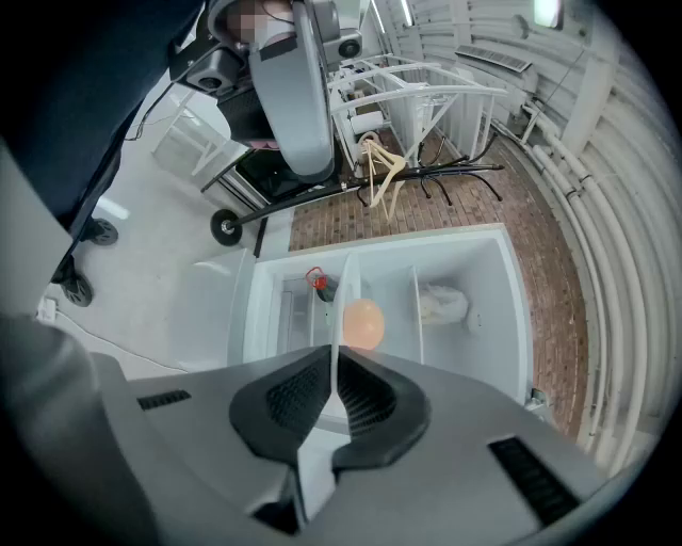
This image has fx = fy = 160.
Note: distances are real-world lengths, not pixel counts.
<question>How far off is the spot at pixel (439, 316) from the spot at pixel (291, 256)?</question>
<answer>Estimated: 57.3 cm.</answer>
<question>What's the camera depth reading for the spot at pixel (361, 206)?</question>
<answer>Somewhere near 119.2 cm.</answer>
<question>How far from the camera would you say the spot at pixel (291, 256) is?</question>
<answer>About 52.9 cm from the camera.</answer>
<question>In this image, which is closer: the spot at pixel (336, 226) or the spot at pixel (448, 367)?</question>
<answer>The spot at pixel (448, 367) is closer to the camera.</answer>
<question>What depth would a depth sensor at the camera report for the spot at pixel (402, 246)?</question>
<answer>Depth: 41.2 cm.</answer>
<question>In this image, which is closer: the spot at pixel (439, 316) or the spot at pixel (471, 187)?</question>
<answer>The spot at pixel (439, 316), by the look of it.</answer>
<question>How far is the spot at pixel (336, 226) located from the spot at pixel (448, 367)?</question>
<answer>Somewhere around 111.8 cm.</answer>
